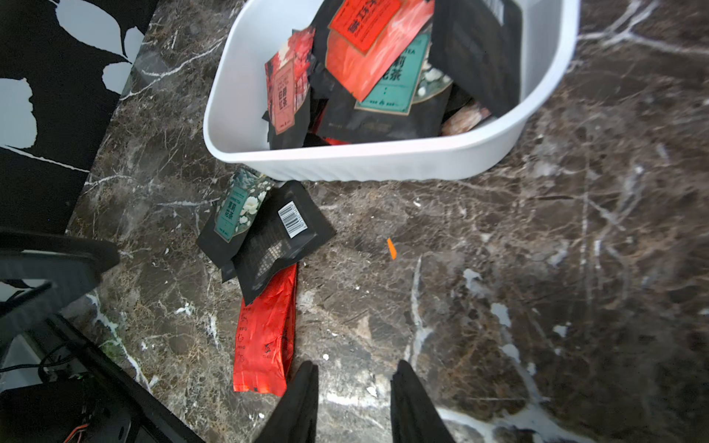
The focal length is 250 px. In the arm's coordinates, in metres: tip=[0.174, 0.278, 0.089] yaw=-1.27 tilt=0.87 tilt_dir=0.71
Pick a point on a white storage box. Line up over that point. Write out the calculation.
White storage box: at (232, 145)
Where the gripper would land: (403, 346)
Gap right in the image ≈ -0.125 m
Gap up in the image ≈ 0.146 m
Image right, in the arm's axes = (cos(yaw), sin(yaw)) = (cos(-1.27), sin(-1.27)) = (0.296, -0.955)
Image up, in the arm's axes = (-sin(yaw), cos(yaw)) = (0.955, 0.296)
Move = gap right · image right + gap up · image up = -0.125 · (0.296, -0.955) + 0.146 · (0.955, 0.296) = (0.102, 0.163) m
Target = tip + move = (0.174, 0.278) + (0.102, 0.163) = (0.276, 0.441) m
Length of the move = √(0.102² + 0.163²) = 0.192 m
Lined up to begin with (within 0.02 m)? 0.192 ≥ 0.02, so no
